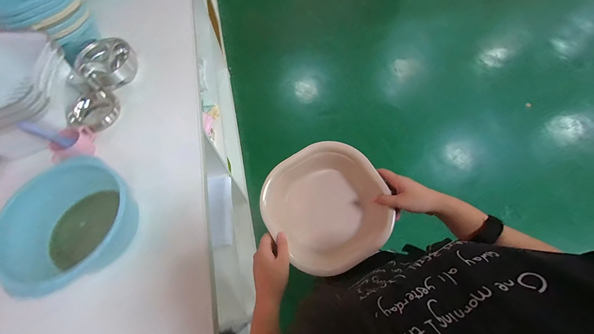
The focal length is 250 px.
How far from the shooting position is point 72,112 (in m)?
0.770

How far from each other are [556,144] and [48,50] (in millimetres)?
2931

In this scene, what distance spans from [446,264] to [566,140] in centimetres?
245.4

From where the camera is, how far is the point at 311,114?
228.5 centimetres

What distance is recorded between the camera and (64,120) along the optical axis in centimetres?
77.6

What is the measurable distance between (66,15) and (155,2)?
1.579 ft

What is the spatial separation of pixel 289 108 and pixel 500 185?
1.860 metres

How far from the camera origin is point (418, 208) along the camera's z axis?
455mm

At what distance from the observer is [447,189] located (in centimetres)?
215.6

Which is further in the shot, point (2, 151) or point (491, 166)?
point (491, 166)

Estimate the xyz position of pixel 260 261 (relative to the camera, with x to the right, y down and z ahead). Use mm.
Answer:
(-67, 173, 456)

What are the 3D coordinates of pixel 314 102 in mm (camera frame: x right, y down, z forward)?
(152, -571, 2211)

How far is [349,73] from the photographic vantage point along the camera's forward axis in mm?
2313

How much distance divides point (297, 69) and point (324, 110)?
0.718 meters

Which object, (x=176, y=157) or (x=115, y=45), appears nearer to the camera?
(x=115, y=45)

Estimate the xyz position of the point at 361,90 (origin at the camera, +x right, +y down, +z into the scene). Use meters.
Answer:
(0.562, -0.665, 2.176)

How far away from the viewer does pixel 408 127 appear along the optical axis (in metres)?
2.024

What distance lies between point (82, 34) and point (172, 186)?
0.632 m

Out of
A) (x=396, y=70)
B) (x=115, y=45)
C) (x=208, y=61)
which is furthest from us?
(x=396, y=70)

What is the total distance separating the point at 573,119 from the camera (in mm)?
1875

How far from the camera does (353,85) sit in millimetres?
2206

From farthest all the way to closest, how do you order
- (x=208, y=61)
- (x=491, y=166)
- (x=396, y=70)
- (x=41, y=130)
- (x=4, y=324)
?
(x=396, y=70), (x=491, y=166), (x=208, y=61), (x=41, y=130), (x=4, y=324)
